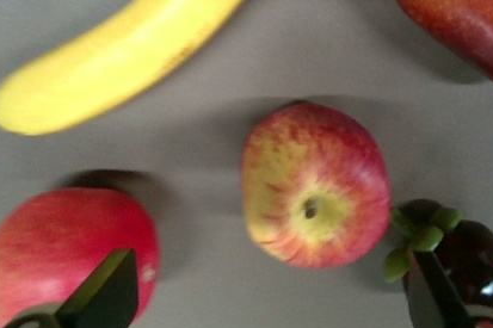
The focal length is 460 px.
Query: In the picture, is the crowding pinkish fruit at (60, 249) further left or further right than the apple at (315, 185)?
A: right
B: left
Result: B
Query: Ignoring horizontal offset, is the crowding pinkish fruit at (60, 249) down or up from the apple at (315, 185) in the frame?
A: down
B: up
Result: A
